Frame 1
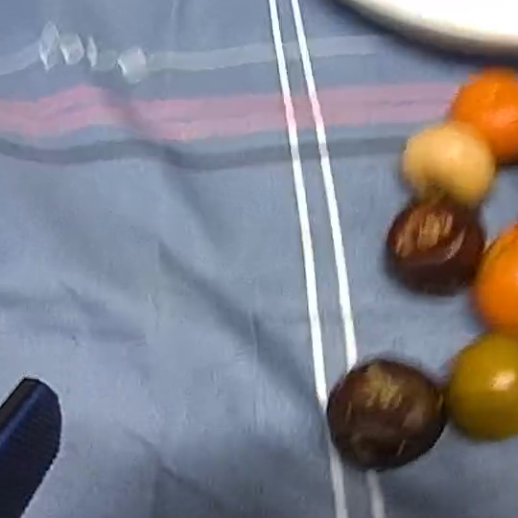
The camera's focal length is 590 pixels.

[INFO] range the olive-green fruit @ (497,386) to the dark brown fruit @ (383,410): 41 mm.
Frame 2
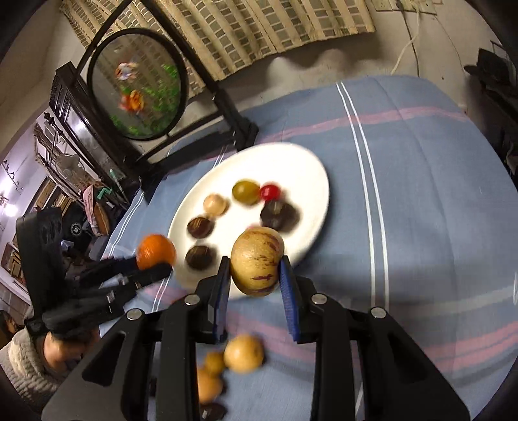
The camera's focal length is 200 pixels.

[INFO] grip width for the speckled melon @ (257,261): 29 mm.
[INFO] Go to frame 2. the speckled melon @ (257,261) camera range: 108 mm.
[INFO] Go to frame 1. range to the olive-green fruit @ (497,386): 190 mm.
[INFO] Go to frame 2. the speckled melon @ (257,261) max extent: 44 mm.
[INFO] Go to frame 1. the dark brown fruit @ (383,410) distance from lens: 196 mm.
